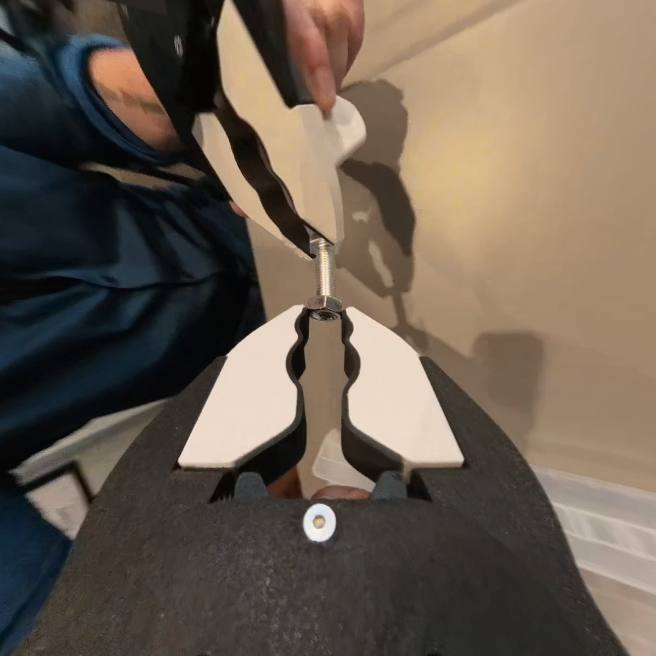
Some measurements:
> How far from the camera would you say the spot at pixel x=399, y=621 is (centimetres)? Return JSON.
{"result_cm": 3.9}
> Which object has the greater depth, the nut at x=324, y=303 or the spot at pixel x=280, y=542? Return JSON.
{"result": "nut at x=324, y=303"}
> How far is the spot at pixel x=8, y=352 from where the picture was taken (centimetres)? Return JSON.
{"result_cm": 29.5}
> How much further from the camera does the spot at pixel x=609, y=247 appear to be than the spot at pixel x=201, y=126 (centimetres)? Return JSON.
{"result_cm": 5.1}
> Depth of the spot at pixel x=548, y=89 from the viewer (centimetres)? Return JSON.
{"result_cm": 18.9}
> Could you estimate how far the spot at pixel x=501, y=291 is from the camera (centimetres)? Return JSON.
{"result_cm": 22.7}
